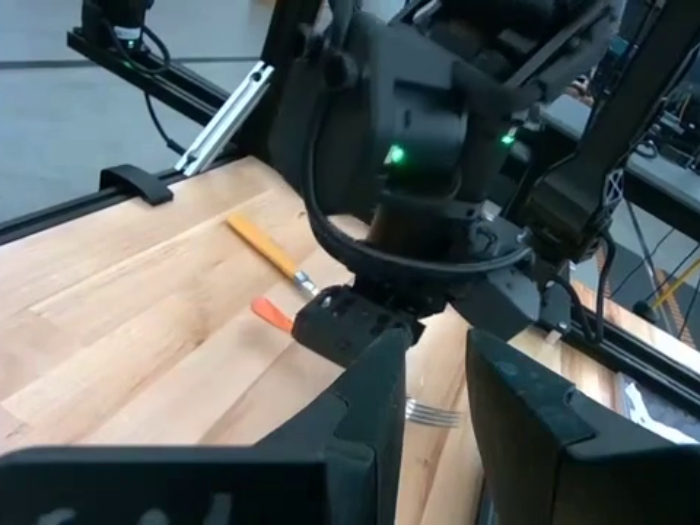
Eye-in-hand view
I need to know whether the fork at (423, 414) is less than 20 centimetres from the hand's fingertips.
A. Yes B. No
B.
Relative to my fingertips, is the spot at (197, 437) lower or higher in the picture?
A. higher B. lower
B.
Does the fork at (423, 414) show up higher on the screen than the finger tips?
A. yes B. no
B.
